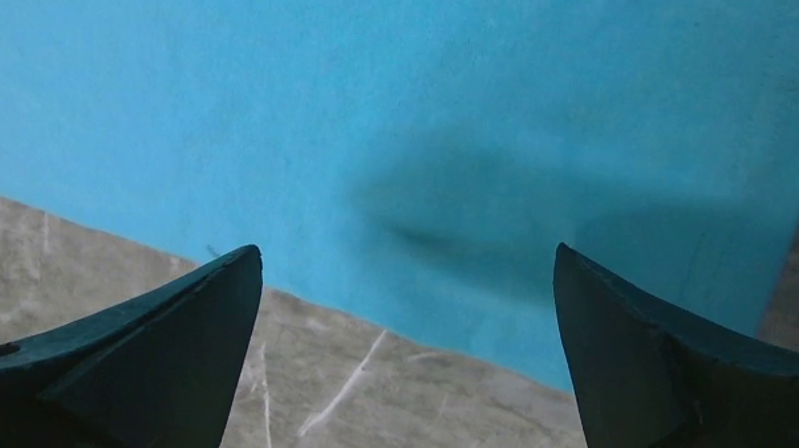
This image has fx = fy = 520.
- How far forward of the tool tip is the teal cloth seen at (x=405, y=85), along the tool axis? Measure in metres.
- 0.042 m
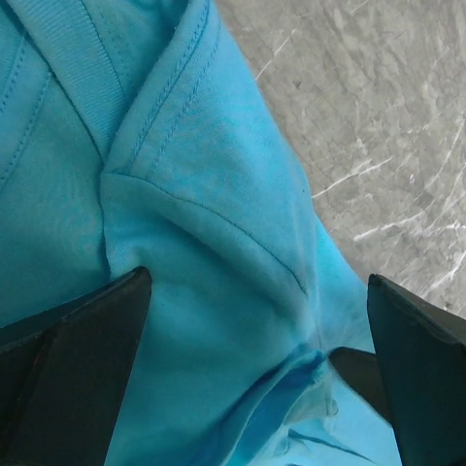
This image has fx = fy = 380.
- How far forward of the tool tip is the teal top shirt seen at (x=124, y=148), along the tool axis? Measure in metres.
- 0.014 m
